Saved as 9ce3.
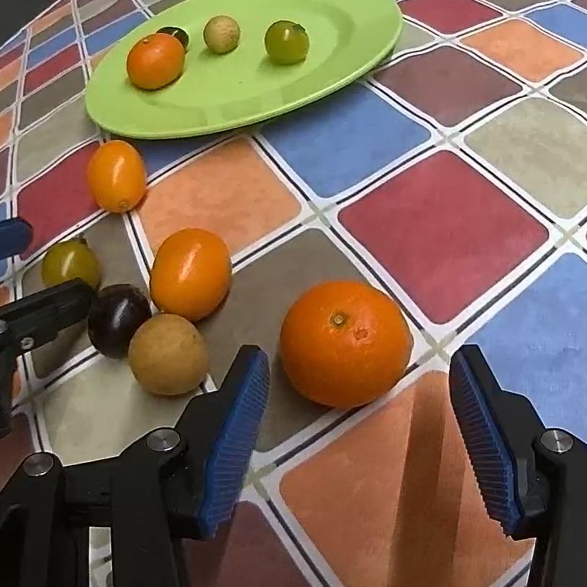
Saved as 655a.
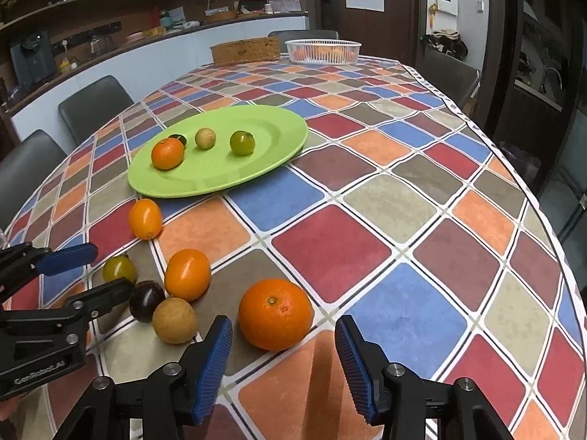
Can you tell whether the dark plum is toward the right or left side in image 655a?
left
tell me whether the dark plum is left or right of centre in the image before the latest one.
left
